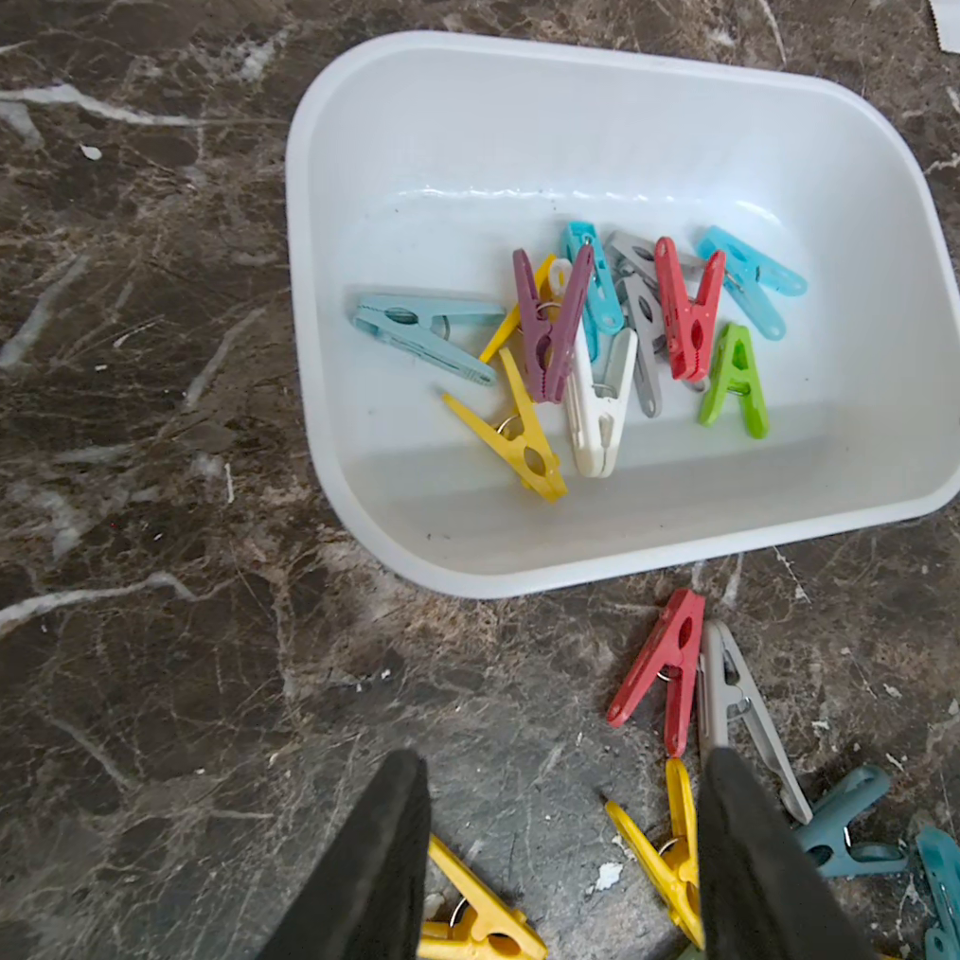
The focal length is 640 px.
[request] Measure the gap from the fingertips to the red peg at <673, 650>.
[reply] 15.3 cm
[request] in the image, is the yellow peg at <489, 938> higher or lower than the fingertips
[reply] lower
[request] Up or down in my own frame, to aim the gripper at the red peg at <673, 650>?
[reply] down
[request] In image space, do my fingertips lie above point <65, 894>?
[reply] yes
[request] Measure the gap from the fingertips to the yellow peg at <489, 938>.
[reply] 15.2 cm
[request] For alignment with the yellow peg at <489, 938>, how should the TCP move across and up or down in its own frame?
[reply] 2.3 cm left / 14.2 cm down
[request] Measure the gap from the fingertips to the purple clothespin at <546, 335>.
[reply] 16.0 cm
